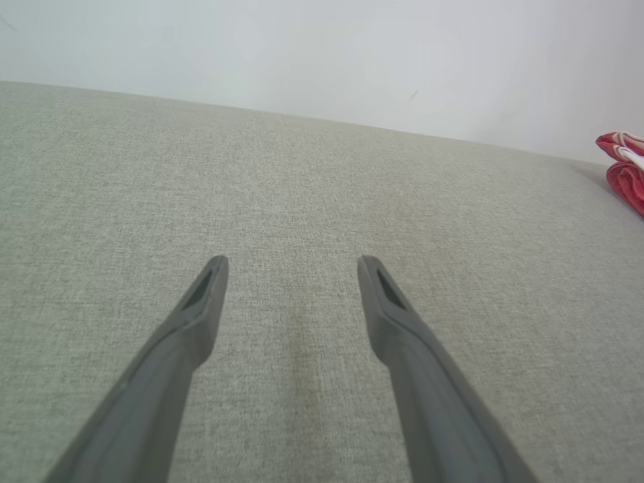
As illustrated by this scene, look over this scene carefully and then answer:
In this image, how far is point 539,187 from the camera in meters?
0.32

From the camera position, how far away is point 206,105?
286mm

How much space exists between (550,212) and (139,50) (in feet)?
1.60

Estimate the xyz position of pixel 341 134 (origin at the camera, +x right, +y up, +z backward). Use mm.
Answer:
(17, 101, -306)

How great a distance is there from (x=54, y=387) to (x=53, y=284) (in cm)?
4.5

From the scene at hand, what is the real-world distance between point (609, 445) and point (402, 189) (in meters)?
0.17

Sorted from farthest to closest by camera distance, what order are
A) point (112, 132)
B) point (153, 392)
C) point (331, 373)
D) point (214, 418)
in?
point (112, 132) → point (331, 373) → point (214, 418) → point (153, 392)

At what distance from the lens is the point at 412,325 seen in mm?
76

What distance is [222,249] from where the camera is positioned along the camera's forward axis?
0.16m

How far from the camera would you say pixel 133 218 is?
0.522 feet

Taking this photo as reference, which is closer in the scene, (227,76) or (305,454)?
(305,454)

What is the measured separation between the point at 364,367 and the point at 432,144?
277 mm

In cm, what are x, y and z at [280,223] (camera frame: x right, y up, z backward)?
(-2.4, 1.1, -18.3)

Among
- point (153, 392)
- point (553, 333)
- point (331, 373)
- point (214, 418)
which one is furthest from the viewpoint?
point (553, 333)

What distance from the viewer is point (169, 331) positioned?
0.237 feet

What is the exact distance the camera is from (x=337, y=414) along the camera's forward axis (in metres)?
0.12

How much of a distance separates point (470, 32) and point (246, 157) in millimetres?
424

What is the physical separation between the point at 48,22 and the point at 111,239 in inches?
15.75

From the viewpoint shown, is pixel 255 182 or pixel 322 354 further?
pixel 255 182

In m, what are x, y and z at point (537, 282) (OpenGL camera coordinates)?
(0.129, -0.024, -0.207)

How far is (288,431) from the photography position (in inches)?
4.52

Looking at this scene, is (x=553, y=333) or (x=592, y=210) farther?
(x=592, y=210)

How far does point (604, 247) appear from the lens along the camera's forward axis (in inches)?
10.43
